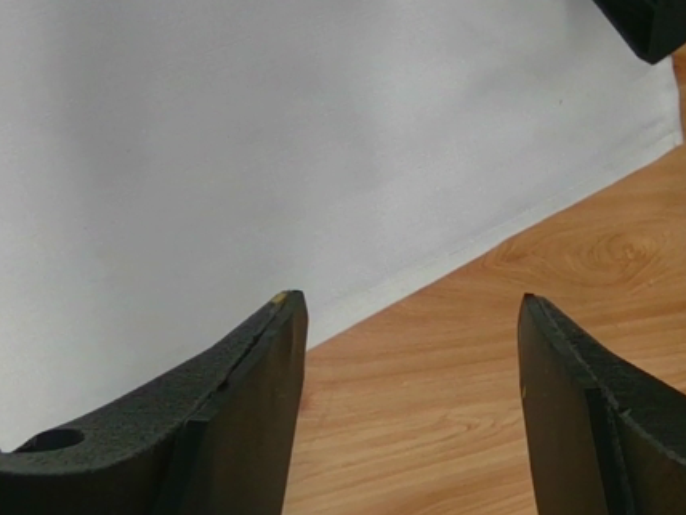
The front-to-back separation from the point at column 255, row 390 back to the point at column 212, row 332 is 19.3 centimeters.
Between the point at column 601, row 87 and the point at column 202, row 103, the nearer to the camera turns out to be the point at column 202, row 103.
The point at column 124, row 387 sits 29.0 centimeters from the camera.
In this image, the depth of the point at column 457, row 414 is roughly 35.6 centimeters.
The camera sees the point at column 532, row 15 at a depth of 30.4 centimeters.
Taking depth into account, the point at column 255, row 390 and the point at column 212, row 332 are 19.7 centimeters apart.
